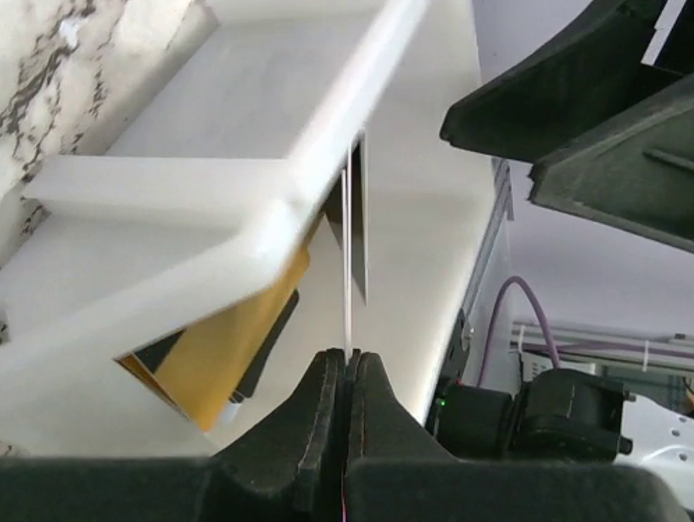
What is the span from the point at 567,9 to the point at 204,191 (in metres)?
0.46

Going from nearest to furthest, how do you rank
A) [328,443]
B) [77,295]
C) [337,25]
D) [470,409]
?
[328,443] < [77,295] < [337,25] < [470,409]

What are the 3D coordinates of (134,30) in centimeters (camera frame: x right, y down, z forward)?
(-6.2, -6.8, 16.8)

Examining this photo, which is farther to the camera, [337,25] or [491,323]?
[491,323]

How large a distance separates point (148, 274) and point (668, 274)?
67.6cm

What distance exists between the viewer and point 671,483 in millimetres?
357

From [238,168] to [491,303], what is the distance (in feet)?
1.83

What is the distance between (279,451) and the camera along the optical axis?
7.9 centimetres

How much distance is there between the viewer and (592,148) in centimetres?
15.2

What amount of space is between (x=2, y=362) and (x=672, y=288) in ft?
2.36

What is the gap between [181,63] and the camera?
185 mm

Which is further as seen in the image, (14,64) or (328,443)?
(14,64)

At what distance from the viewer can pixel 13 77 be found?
137 mm

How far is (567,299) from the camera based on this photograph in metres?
0.73

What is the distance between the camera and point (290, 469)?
71mm

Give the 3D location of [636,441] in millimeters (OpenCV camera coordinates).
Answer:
(205, 128, 367)

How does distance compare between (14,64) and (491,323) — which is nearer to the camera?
(14,64)

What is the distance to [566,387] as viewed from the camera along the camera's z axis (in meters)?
0.40

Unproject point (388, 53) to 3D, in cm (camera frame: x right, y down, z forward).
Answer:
(1.0, -5.1, 13.9)

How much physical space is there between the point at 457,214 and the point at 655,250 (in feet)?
1.62

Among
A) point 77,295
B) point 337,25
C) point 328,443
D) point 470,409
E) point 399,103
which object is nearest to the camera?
point 328,443

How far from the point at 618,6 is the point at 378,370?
0.557 ft

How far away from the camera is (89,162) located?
0.14m
